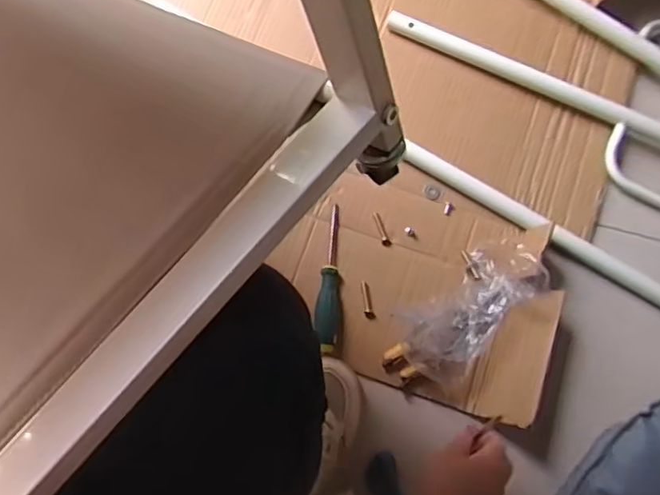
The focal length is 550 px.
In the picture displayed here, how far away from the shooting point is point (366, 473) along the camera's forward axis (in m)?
0.696

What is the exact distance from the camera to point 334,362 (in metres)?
0.695

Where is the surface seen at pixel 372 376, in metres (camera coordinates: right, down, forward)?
(0.056, 0.173, 0.740)

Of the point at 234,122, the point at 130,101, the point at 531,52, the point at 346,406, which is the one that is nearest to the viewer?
the point at 234,122

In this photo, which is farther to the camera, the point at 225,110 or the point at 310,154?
the point at 225,110

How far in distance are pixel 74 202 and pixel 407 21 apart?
64.7cm

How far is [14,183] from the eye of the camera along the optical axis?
1.208 ft

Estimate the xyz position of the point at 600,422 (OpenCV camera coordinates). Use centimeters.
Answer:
(30.3, 19.7, 63.6)

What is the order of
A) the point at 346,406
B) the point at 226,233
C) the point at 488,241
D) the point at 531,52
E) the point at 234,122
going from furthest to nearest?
1. the point at 531,52
2. the point at 488,241
3. the point at 346,406
4. the point at 234,122
5. the point at 226,233

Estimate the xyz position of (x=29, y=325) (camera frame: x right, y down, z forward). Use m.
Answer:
(-0.166, 0.043, 0.293)

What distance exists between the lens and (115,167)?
34.1cm

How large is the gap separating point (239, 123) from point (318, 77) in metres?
0.053

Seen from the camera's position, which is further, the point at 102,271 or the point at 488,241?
the point at 488,241

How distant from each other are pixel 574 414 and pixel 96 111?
0.639 m

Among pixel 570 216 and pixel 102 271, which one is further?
pixel 570 216

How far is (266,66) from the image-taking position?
344 mm

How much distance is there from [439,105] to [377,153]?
0.551 m

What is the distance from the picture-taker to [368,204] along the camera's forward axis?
31.07 inches

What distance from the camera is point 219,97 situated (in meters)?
0.344

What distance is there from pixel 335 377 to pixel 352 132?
450 millimetres

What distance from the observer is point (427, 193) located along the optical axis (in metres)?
0.795

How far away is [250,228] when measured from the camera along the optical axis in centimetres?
27.5

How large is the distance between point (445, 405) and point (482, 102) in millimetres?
435
